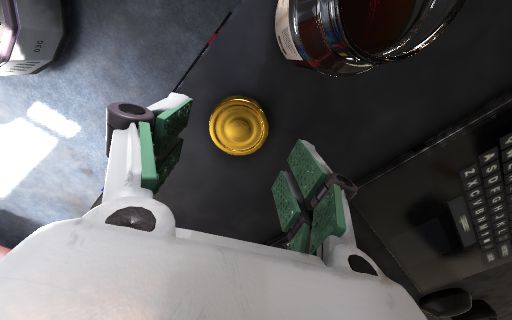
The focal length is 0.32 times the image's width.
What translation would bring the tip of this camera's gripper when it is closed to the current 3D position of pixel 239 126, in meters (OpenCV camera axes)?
(-0.003, -0.031, 0.046)

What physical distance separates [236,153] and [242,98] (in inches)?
2.16

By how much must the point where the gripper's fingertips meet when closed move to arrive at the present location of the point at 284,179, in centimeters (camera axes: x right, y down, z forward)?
(3.5, 1.6, 1.2)

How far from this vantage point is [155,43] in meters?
0.759

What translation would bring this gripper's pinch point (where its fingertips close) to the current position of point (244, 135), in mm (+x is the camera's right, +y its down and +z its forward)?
(2, -23, 51)

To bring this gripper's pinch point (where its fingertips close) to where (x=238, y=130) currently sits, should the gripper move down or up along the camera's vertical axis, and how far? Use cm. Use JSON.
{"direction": "up", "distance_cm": 2.7}

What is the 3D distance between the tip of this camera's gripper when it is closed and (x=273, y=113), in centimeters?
7.8

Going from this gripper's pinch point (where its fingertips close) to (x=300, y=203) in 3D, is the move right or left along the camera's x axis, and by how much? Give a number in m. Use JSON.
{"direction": "right", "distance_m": 0.042}

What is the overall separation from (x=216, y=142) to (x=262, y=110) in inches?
2.16

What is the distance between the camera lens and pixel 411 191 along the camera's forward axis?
227mm

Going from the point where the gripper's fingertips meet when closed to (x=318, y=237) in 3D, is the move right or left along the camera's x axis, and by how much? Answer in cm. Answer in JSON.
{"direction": "right", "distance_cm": 3.8}

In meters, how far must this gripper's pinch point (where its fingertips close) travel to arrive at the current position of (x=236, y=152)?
0.060

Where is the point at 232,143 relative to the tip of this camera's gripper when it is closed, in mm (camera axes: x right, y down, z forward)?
(-11, -15, 55)

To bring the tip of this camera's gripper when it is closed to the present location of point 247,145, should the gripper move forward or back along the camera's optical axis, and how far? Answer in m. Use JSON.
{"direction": "forward", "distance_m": 0.058}

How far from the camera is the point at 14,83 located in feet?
2.627

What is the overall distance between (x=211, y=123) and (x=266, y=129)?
5.3 cm

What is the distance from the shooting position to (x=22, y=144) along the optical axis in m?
0.937

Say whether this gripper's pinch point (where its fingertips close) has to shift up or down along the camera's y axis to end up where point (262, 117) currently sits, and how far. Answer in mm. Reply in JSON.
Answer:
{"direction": "up", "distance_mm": 38}

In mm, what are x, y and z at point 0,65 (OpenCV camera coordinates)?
(-785, -290, 561)

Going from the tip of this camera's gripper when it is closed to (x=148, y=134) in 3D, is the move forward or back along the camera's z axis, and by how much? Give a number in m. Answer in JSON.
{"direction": "back", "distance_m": 0.064}
